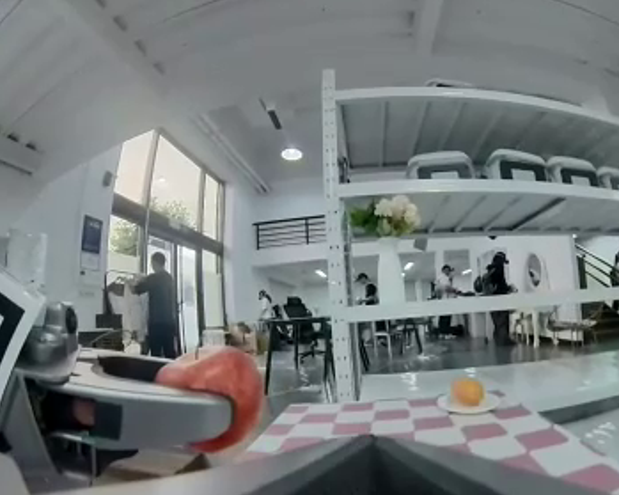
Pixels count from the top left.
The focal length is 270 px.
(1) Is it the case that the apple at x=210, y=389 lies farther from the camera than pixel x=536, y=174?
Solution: Nope.
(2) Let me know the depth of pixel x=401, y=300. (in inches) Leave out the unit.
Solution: 33.6
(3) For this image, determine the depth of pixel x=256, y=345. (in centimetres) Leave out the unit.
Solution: 556.5
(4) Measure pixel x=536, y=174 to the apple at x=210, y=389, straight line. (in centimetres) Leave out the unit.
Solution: 135.3
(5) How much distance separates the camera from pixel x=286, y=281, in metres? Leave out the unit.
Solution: 6.289
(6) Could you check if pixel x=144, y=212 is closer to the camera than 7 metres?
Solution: Yep.
